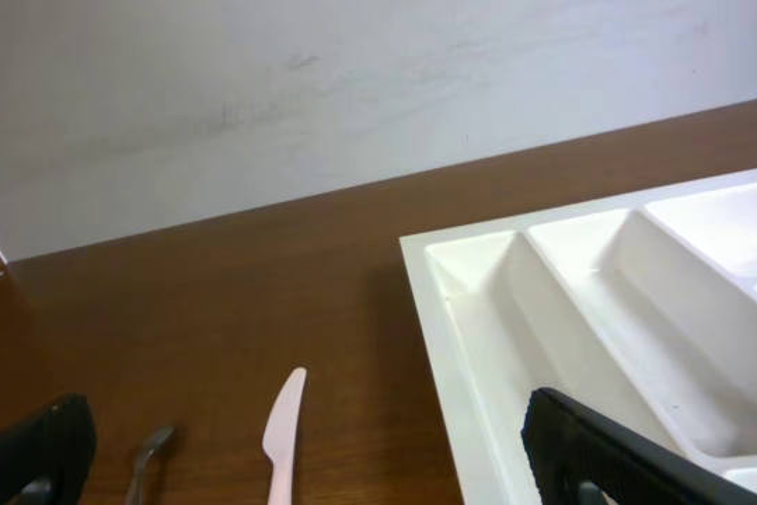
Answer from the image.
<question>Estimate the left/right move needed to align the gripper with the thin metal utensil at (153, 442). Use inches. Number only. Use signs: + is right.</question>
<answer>-4.3</answer>
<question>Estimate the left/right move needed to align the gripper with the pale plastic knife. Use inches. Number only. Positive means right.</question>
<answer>-0.9</answer>
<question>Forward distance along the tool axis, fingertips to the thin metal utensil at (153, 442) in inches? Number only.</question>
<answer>5.9</answer>
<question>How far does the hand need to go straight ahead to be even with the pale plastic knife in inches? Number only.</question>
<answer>5.4</answer>
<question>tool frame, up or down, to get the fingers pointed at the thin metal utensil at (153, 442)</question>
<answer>down</answer>
